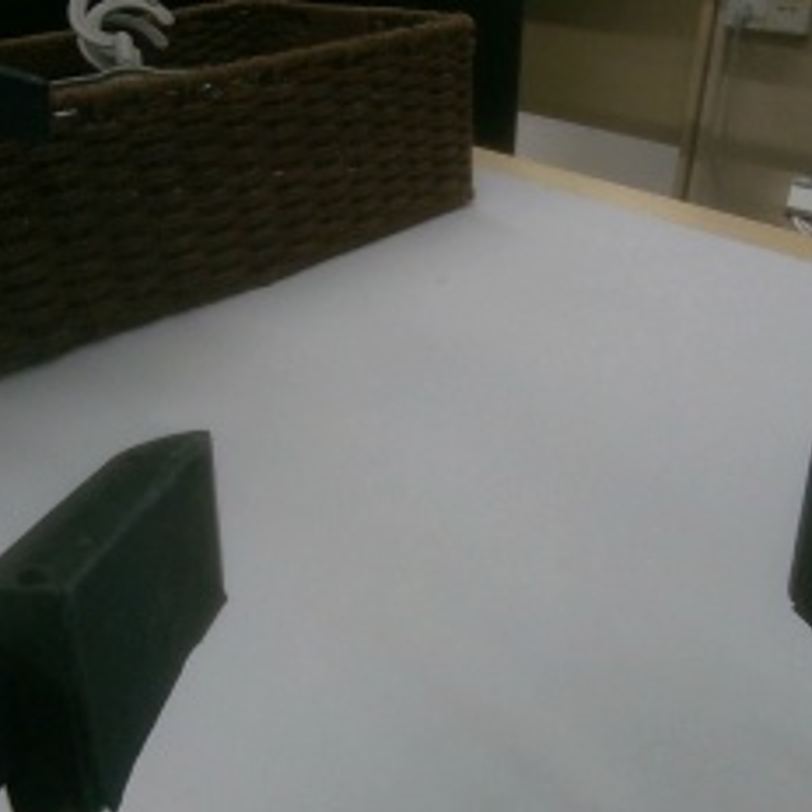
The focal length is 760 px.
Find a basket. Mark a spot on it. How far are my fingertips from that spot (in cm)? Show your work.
Where the fingertips would meet: at (496, 478), depth ≈ 11.2 cm
Basket: at (222, 169), depth ≈ 40.9 cm
Forward = object depth − fingertip depth = 40.9 − 11.2 = 29.7 cm
Right of the fingertips ≈ -12.4 cm
Down from the fingertips ≈ -14.5 cm
Straight-line distance = √(forward² + right² + down²) = √(29.7² + (-12.4)² + (-14.5)²) = 35.3 cm
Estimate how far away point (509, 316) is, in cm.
41.4
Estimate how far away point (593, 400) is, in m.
0.347
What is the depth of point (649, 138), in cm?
187.0
